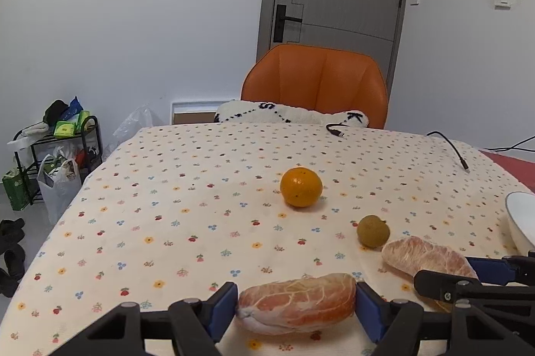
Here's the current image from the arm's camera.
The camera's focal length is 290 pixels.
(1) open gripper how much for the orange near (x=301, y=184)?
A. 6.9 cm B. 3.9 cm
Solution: B
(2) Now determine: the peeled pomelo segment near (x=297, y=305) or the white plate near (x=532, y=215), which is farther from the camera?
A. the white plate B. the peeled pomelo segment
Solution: A
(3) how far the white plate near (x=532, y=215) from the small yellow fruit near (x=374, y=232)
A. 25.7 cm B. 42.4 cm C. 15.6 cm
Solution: A
